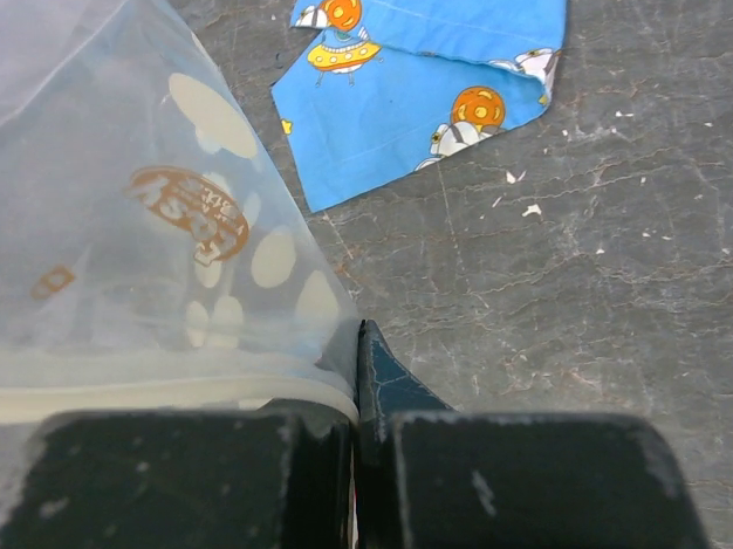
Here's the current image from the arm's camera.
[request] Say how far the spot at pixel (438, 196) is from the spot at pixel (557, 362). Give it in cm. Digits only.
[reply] 12.8
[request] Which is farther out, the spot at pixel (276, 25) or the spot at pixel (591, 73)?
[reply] spot at pixel (276, 25)
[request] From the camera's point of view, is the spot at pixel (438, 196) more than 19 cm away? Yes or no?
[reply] yes
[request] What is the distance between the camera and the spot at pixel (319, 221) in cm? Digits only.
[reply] 32.7
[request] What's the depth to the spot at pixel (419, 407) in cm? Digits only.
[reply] 7.9
